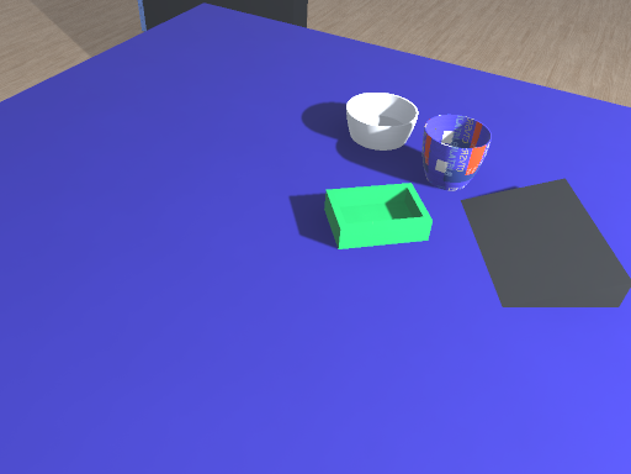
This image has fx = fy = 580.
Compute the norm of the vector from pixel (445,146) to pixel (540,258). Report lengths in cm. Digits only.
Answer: 12.3
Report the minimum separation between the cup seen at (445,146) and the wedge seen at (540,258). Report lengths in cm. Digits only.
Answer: 1.4
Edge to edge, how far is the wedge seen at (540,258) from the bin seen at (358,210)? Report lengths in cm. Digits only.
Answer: 4.1
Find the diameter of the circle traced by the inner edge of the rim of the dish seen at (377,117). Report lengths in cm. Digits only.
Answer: 6.9
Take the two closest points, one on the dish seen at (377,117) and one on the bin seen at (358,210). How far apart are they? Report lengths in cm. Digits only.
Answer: 8.0
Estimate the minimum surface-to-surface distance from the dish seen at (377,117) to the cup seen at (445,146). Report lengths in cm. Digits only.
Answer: 3.0
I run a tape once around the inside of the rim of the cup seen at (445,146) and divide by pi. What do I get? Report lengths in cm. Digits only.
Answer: 5.7
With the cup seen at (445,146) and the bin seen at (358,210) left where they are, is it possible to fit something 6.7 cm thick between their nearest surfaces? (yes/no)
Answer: no
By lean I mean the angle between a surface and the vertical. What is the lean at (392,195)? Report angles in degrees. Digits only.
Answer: 2
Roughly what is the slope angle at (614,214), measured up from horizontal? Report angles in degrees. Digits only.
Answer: 0
